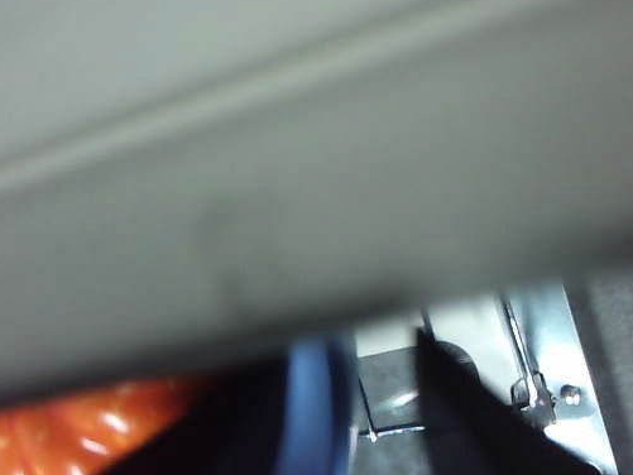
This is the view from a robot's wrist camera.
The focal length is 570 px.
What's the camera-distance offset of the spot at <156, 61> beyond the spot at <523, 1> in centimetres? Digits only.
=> 2.5
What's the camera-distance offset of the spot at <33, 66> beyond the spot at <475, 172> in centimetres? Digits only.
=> 4.6
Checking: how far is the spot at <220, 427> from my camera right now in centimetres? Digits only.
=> 8.9
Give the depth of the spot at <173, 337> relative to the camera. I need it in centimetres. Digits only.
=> 10.4
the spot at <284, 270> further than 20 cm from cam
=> No.
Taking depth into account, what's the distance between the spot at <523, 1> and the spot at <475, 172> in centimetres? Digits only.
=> 4.0
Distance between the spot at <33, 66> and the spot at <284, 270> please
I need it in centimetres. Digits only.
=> 9.4
